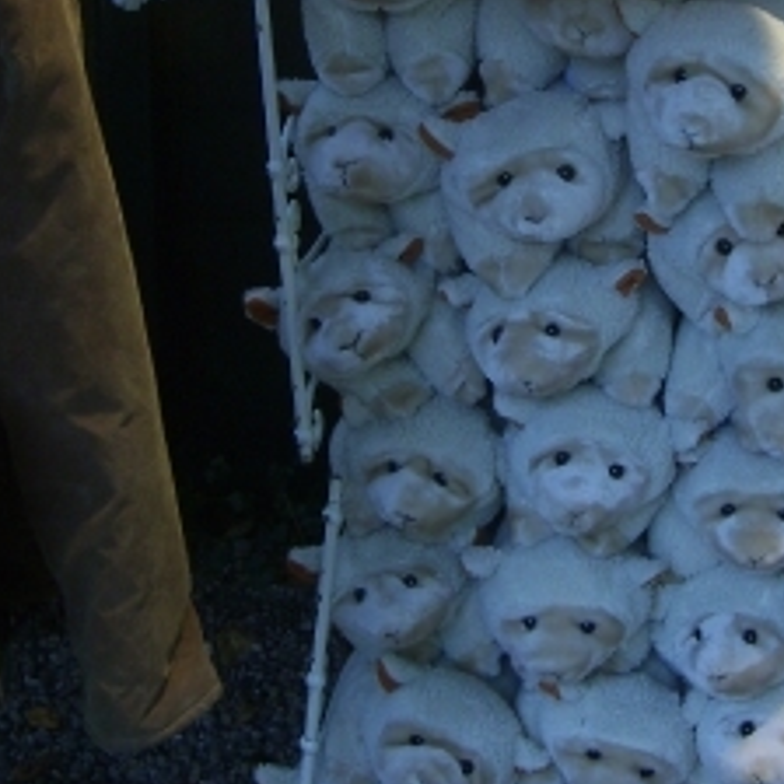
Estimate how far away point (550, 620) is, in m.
2.028
